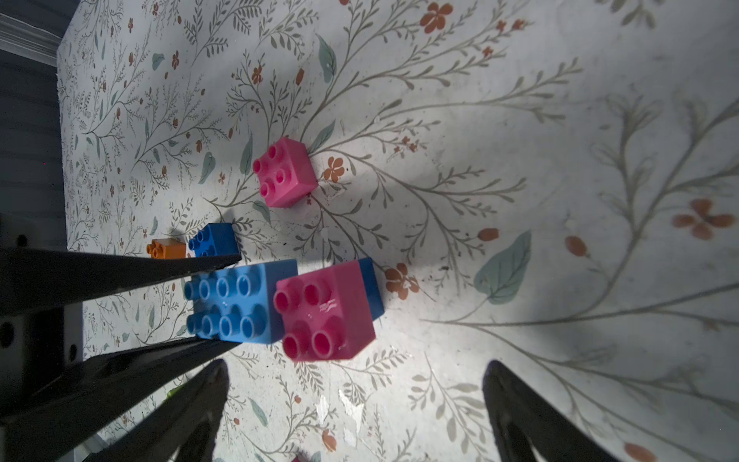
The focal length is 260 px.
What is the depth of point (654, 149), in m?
0.090
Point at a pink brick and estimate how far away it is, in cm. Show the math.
Pixel: (283, 169)
Opposite edges: (259, 181), (310, 163)
Span in pixels = √((310 - 259)² + (181 - 163)²) = 54 px
Real span ≈ 3.5 cm
Depth = focal length · real span / span in pixels = 260 · 3.5 / 54 = 16.9 cm
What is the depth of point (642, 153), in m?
0.091
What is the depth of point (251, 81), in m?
0.205
